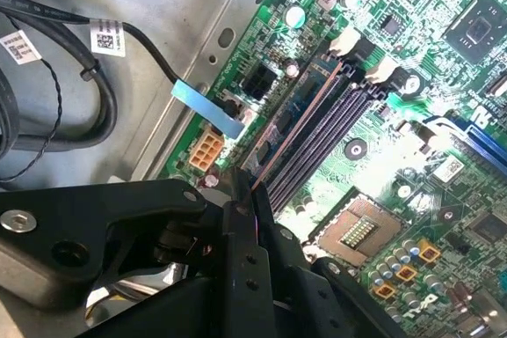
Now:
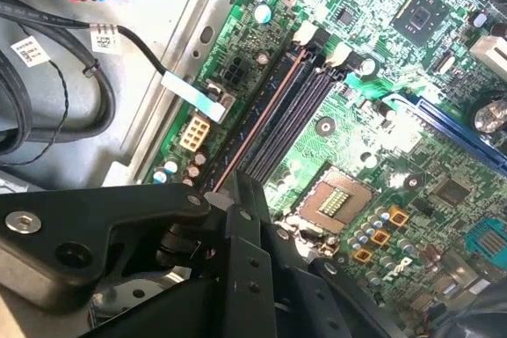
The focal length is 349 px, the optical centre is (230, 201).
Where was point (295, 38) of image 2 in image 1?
[333, 47]
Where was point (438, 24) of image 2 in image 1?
[498, 38]
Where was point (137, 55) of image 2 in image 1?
[144, 57]
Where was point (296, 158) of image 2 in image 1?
[319, 183]
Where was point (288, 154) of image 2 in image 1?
[311, 178]
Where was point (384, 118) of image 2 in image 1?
[424, 143]
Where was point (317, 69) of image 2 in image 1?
[353, 85]
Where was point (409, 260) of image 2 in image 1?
[435, 298]
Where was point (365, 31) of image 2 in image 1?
[412, 43]
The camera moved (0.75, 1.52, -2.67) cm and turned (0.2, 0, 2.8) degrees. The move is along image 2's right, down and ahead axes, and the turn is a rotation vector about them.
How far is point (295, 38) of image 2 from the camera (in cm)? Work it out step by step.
Same point in image 1: (333, 47)
Lens distortion: small
With the camera's turn undone = (333, 47) rotated by (-0.2, 0, -2.8) degrees = (325, 44)
Parallax in x = 325 - 295 = 30 px
Pixels from centre = 325 - 230 = 95 px
Depth = (focal length · move right - pixels from centre · move ahead) / parallax = (349 · 0.75 - 95 · (-2.67)) / 30 = (261.75 - (-253.65)) / 30 = 515.4 / 30 = 17.2 cm
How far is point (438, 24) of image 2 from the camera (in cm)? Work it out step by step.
Same point in image 1: (498, 38)
Lens distortion: small
With the camera's turn undone = (498, 38) rotated by (-0.2, 0, -2.8) degrees = (489, 27)
Parallax in x = 489 - 438 = 51 px
Pixels from centre = 489 - 230 = 259 px
Depth = (focal length · move right - pixels from centre · move ahead) / parallax = (349 · 0.75 - 259 · (-2.67)) / 51 = (261.75 - (-691.53)) / 51 = 953.28 / 51 = 18.7 cm
